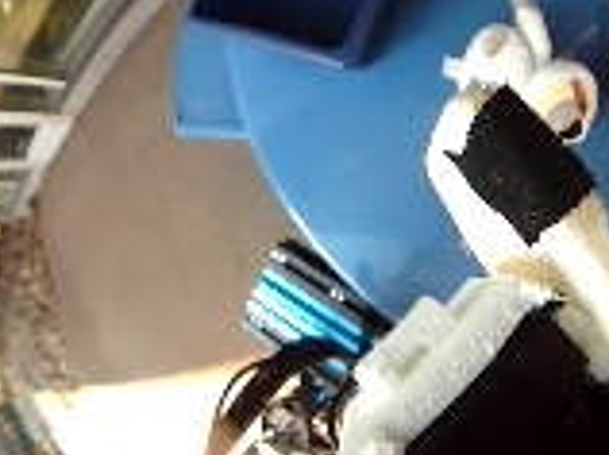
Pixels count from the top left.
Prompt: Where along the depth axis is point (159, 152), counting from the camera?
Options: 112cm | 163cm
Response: 163cm

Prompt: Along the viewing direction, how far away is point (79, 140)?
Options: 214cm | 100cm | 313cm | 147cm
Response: 214cm

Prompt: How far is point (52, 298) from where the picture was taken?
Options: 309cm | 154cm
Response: 309cm

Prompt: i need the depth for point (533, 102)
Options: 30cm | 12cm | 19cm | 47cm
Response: 19cm

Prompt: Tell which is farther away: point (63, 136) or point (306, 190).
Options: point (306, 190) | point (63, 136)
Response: point (63, 136)

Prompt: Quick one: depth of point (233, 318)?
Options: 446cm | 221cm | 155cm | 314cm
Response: 155cm

